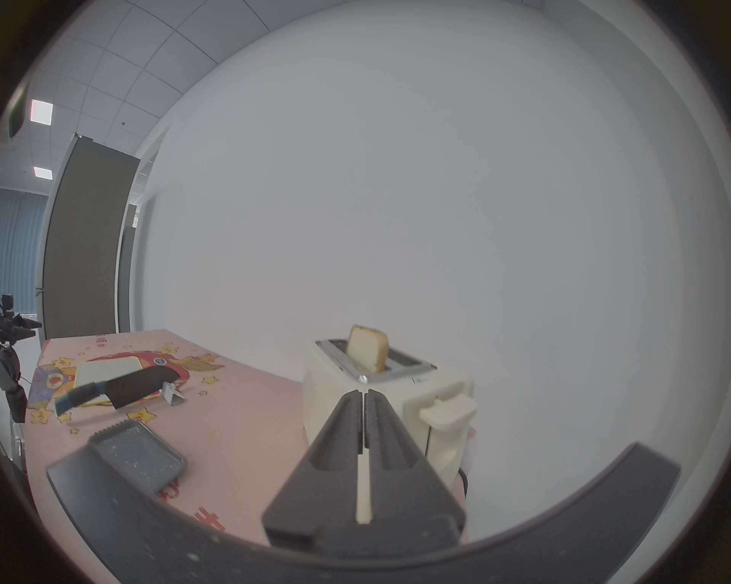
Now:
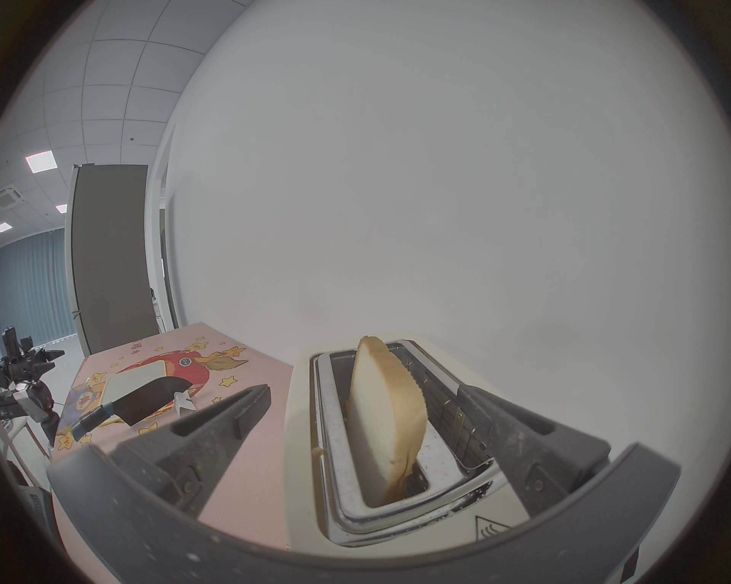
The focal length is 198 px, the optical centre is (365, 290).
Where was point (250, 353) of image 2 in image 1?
[224, 360]
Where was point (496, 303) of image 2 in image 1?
[425, 322]
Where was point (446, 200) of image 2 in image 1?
[399, 258]
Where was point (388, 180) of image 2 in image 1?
[365, 239]
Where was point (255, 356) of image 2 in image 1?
[229, 362]
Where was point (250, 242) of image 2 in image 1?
[243, 262]
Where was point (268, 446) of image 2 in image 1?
[261, 423]
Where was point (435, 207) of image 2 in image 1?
[392, 261]
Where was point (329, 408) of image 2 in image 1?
[339, 356]
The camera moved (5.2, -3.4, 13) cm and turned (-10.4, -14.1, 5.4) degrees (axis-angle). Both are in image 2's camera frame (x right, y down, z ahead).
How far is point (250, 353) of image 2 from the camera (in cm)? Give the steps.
In image 1: (224, 360)
Lens distortion: too large to triangulate
Depth ~ 49.7 cm
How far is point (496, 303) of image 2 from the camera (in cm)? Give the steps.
In image 1: (425, 322)
Lens distortion: too large to triangulate
Depth ~ 20.8 cm
